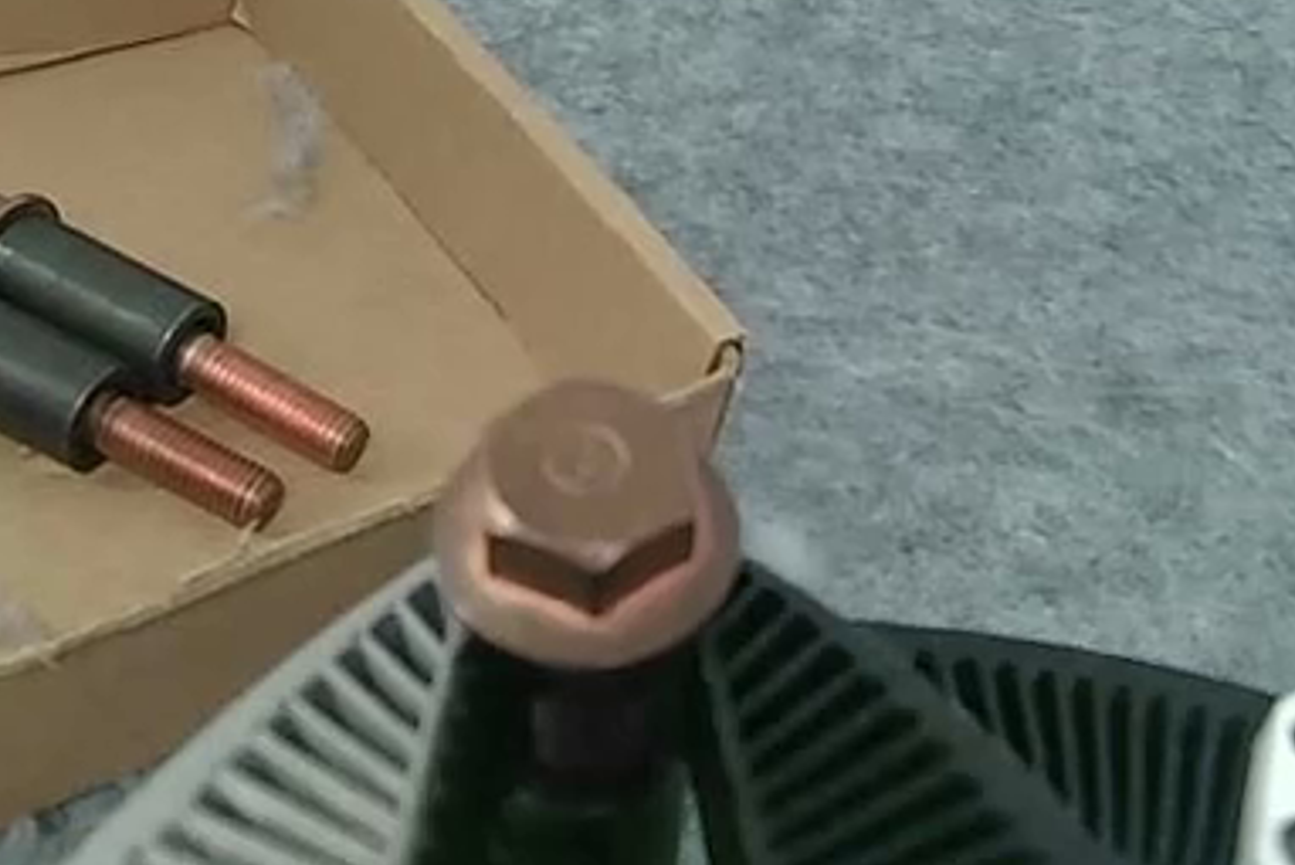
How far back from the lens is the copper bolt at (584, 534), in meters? 0.102 m.
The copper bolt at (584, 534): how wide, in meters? 0.020 m.
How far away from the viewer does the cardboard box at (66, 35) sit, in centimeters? 33.5 cm.
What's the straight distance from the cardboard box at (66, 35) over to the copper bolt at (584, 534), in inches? 11.2 in.
